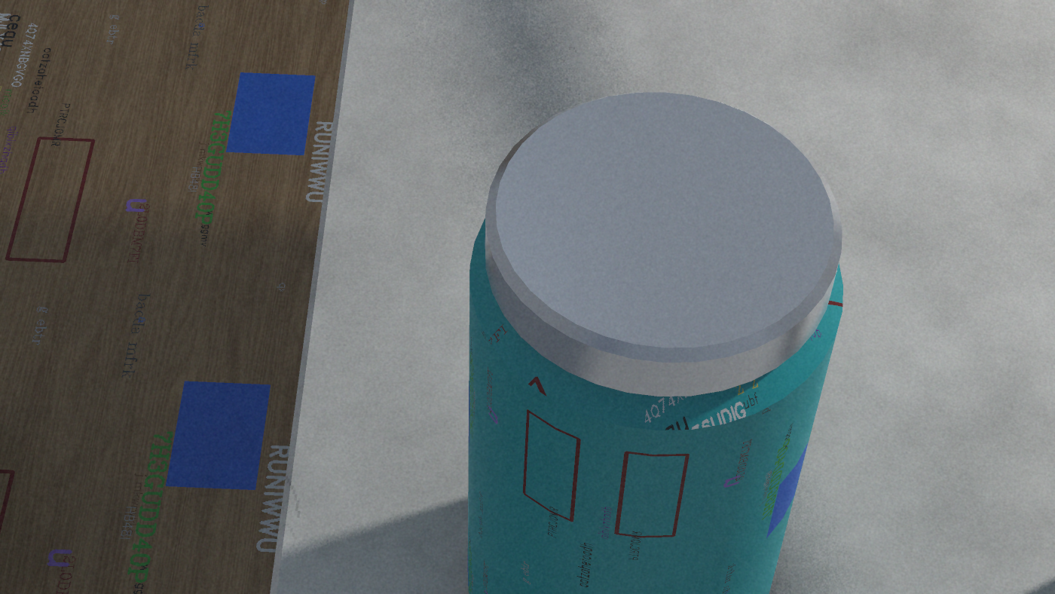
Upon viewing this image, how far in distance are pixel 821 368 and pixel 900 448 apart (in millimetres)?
149

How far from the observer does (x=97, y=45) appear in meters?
1.590

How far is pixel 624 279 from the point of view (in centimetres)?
36.2

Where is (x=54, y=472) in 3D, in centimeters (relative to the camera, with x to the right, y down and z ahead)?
(-33.5, 12.4, 132.2)

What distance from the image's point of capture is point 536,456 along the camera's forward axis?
1.270 feet

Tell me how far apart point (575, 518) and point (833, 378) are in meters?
0.160

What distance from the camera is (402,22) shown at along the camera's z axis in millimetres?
620

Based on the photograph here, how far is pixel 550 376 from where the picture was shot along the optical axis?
1.209 feet

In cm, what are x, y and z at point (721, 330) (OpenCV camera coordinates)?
(3.7, 0.6, 35.5)

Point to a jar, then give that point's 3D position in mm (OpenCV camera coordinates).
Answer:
[646,350], at (22, 10, 352)

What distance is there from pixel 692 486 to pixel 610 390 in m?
0.032

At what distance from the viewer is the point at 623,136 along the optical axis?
0.386m

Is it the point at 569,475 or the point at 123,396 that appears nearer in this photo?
the point at 569,475

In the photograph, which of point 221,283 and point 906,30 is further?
point 221,283

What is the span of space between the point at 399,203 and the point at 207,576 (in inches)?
29.82

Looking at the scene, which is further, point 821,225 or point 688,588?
point 688,588

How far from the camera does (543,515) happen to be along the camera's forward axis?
0.402m

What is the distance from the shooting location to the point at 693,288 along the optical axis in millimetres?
361
